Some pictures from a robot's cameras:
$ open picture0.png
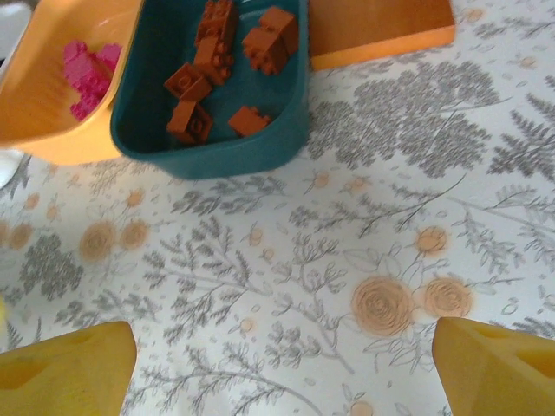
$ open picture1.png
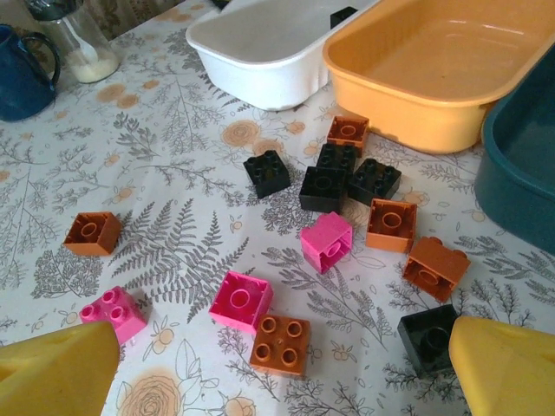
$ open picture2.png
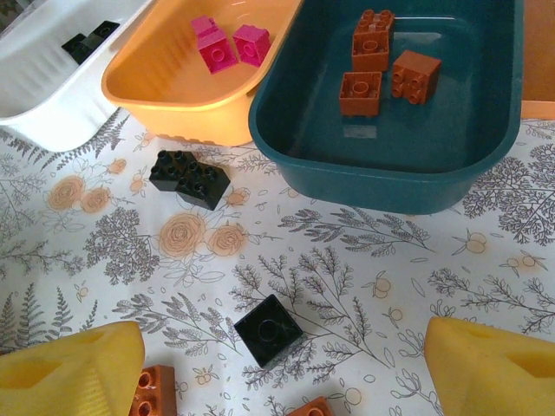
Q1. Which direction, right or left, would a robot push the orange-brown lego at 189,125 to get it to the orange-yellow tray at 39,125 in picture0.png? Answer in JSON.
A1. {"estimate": "left"}

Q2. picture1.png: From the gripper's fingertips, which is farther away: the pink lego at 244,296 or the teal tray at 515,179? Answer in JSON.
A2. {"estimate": "teal tray"}

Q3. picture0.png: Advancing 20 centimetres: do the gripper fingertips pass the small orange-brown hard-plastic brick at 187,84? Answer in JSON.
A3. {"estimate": false}

